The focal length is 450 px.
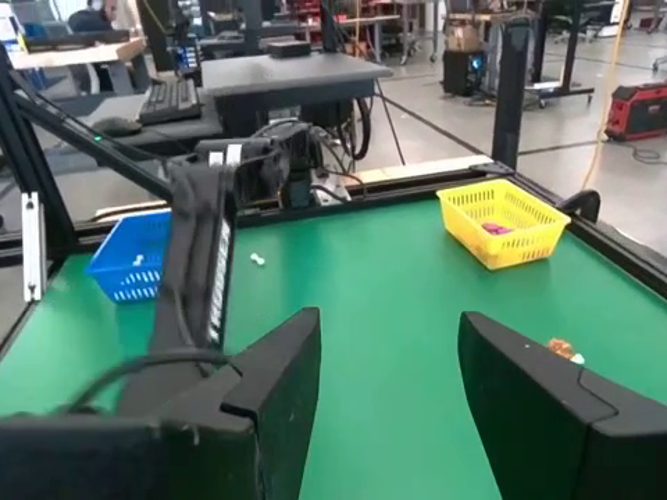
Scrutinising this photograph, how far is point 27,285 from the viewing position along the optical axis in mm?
596

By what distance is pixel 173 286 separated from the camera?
1.001 feet

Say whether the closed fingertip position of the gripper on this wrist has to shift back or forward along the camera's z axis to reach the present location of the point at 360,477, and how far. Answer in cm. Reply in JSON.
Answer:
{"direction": "forward", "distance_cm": 22.0}

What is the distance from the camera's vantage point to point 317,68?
117.4cm

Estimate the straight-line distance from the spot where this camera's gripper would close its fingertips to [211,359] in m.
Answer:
0.202

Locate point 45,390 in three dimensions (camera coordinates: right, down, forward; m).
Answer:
(-0.278, 0.136, 0.441)

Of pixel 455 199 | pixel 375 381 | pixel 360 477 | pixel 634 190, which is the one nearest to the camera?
pixel 360 477

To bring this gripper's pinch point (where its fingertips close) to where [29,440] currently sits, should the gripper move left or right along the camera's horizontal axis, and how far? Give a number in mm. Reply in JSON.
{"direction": "left", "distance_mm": 38}

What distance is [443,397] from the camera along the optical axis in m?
0.388

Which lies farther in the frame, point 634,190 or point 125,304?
point 634,190

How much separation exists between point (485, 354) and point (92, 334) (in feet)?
1.736

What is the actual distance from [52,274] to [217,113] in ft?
1.862

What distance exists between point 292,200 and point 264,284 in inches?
7.65

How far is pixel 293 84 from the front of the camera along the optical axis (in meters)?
1.070

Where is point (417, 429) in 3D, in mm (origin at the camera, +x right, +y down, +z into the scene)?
(68, 146, 361)

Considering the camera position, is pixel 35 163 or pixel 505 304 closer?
pixel 505 304

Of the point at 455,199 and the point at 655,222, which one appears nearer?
the point at 455,199

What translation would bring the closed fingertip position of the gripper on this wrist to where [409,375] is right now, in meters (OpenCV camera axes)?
(0.056, 0.098, 0.307)

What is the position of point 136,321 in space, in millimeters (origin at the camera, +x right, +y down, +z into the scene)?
(-228, 83, 529)

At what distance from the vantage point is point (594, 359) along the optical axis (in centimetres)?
41.1

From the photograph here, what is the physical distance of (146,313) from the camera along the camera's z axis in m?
0.542

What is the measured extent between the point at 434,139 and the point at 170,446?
360.6 centimetres

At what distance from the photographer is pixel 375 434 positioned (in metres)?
0.362

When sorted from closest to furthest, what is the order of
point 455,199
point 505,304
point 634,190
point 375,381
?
point 375,381 < point 505,304 < point 455,199 < point 634,190

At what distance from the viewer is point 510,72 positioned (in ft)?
7.209

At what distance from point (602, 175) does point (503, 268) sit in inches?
110.72

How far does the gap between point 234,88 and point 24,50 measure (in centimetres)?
178.5
